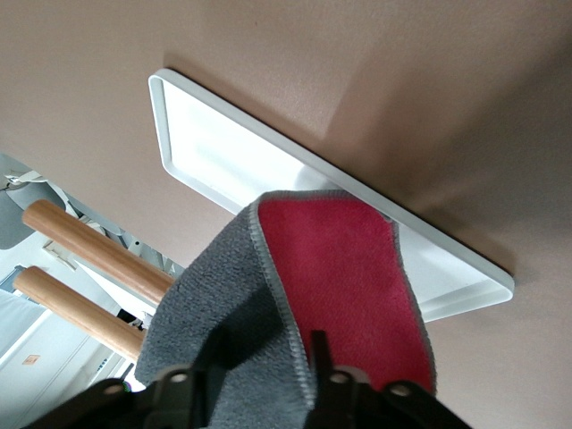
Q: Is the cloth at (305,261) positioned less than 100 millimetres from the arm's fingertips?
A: yes
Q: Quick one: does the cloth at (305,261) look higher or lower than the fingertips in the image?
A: higher
